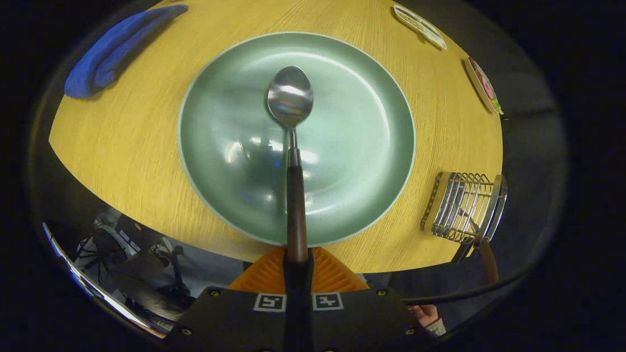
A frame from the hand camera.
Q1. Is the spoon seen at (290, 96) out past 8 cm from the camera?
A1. Yes.

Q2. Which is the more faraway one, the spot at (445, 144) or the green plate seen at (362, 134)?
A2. spot at (445, 144)

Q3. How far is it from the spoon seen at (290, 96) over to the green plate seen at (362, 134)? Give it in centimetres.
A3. 7.3

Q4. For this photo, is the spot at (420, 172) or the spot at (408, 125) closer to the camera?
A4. spot at (408, 125)

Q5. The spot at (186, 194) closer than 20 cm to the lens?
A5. Yes.

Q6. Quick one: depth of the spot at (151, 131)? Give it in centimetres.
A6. 10.9

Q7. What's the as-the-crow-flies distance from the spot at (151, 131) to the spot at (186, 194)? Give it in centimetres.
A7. 7.4

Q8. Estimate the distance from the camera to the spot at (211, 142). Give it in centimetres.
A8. 12.1

